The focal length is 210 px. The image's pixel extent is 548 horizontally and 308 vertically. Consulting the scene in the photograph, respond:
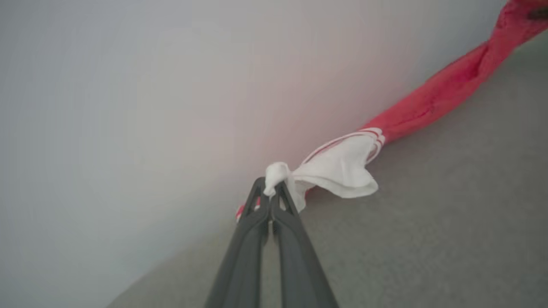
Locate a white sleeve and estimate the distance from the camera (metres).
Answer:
(342, 167), 0.152 metres

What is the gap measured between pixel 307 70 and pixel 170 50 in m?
0.180

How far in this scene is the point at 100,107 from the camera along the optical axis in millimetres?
233

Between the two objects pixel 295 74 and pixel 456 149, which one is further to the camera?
pixel 295 74

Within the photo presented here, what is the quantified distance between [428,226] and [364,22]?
279 millimetres

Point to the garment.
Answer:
(428, 103)

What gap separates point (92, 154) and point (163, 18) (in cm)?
19.0

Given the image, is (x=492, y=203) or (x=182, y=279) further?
(x=182, y=279)

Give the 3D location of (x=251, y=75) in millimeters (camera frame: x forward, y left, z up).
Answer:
(277, 28, 117)

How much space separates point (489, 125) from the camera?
0.686 feet

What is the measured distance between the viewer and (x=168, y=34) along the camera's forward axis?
0.707 ft

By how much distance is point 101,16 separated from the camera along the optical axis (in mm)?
186

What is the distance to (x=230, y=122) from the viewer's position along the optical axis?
0.309 m

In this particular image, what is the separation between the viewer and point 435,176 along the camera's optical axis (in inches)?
7.62

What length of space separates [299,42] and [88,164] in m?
0.320

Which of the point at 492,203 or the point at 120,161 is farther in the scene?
the point at 120,161

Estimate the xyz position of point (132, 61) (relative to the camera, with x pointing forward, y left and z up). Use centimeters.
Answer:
(21.8, 15.0, 10.9)

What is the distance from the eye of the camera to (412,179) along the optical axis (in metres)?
0.200

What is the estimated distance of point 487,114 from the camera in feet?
0.719
